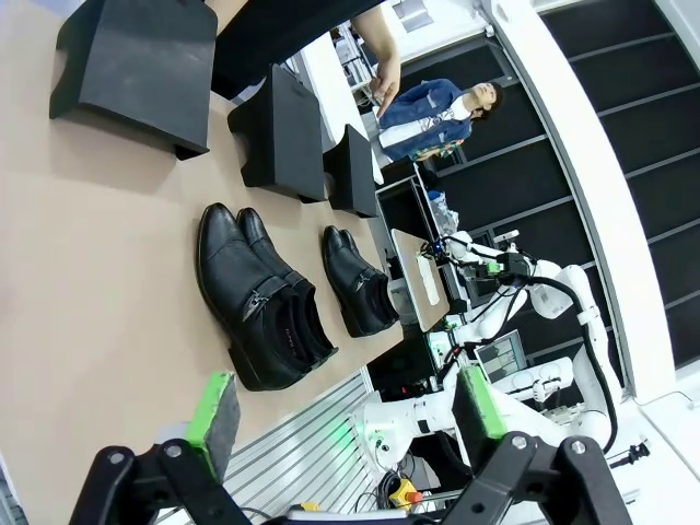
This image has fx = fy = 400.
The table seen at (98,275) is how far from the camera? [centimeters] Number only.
35.8
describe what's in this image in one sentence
A sideways view from a gripper shows two pairs of black shoes and several black stands on a tan tabletop, with white robot arms and a person in a blue jacket in the background.
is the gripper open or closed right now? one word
Open
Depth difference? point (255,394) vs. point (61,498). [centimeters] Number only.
30.0
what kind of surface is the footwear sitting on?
A light tan tabletop
